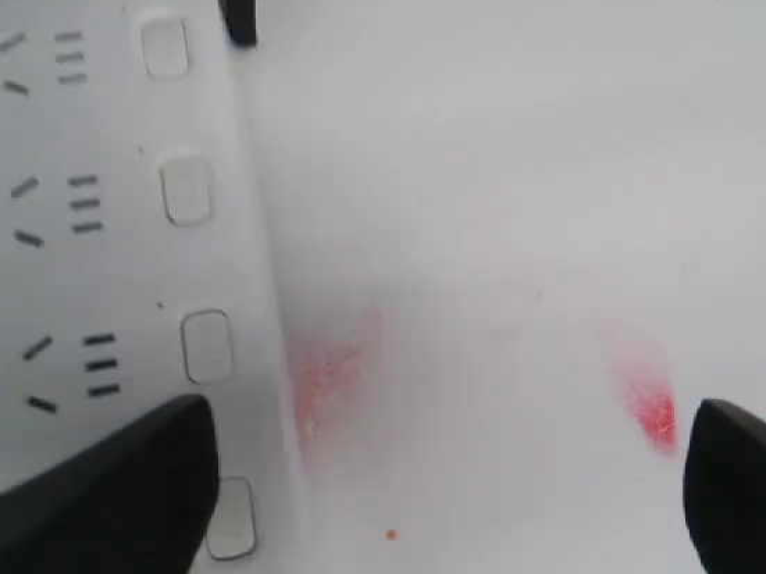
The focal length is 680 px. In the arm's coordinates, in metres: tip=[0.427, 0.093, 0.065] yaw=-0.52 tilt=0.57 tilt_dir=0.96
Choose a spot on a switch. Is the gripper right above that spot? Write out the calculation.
Switch: at (205, 331)
Where the gripper would land: (426, 464)
Error right in the picture ~ -0.058 m
Error up in the picture ~ 0.033 m
Picture right, in the arm's axes = (cos(yaw), sin(yaw)) = (cos(-0.52), sin(-0.52)) = (0.868, -0.497)
Picture up, in the arm's axes = (-sin(yaw), cos(yaw)) = (0.497, 0.868)
Move = error right * picture right + error up * picture up = -0.058 * (0.868, -0.497) + 0.033 * (0.497, 0.868) = (-0.034, 0.057) m
Goal = tip + move = (0.427, 0.093) + (-0.034, 0.057) = (0.393, 0.150) m
Distance to move = sqrt((-0.034)**2 + 0.057**2) = 0.066 m
Lined up (within 0.02 m)? 0.066 >= 0.02, so no
